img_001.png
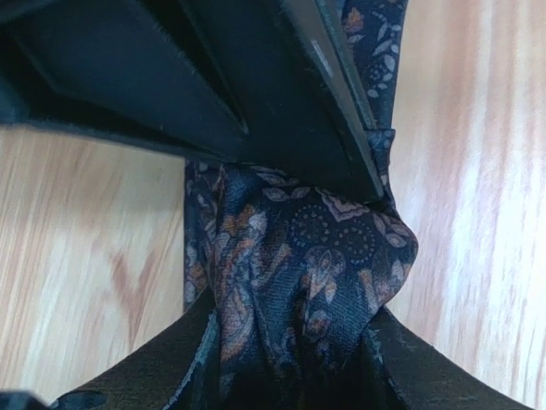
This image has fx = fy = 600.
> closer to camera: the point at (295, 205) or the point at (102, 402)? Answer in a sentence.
The point at (102, 402) is closest.
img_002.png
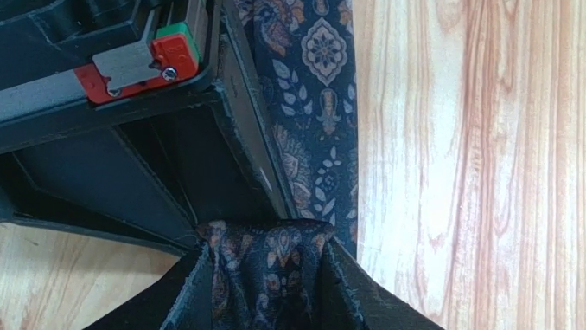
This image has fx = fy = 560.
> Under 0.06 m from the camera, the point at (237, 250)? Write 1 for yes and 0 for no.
0
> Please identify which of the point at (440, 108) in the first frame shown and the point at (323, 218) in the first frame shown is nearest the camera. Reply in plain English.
Should be the point at (323, 218) in the first frame shown.
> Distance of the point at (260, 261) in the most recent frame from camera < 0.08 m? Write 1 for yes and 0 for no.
0
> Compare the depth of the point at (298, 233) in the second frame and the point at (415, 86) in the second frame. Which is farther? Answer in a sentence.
The point at (415, 86) in the second frame is the farther one.
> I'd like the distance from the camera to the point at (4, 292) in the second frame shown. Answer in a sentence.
That's 0.167 m.
